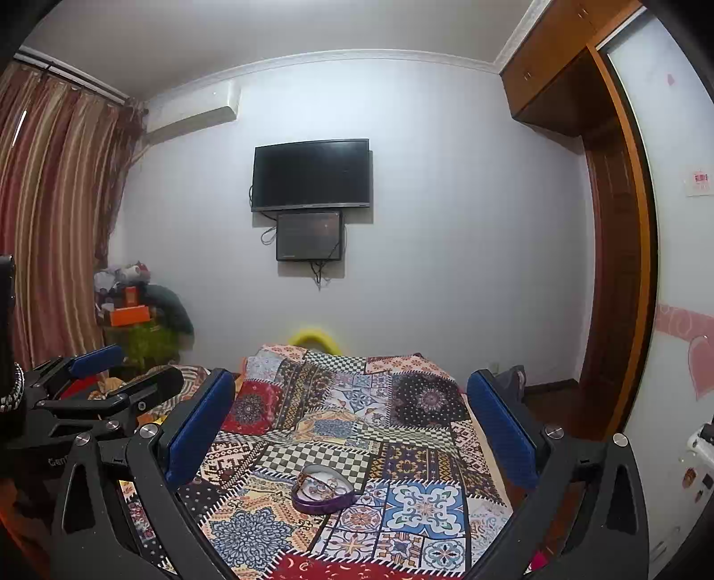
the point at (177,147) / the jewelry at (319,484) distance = 2.322 meters.
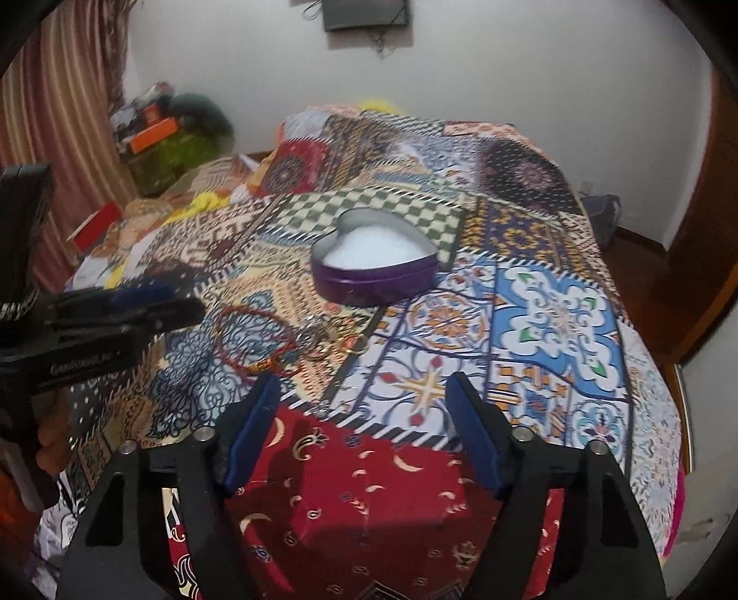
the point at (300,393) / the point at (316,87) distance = 1.568 meters.
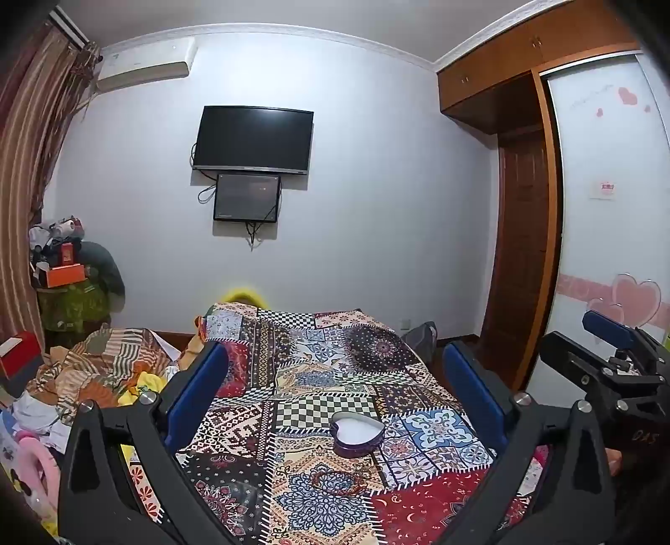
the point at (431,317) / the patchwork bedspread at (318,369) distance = 1.577 meters.
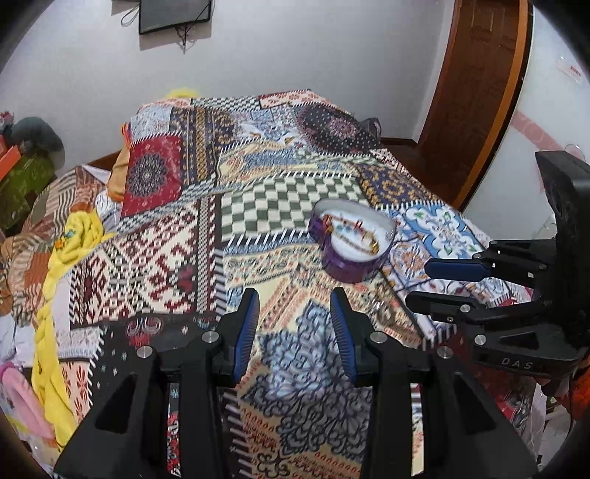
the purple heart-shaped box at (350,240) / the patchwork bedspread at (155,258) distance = 0.216 meters.
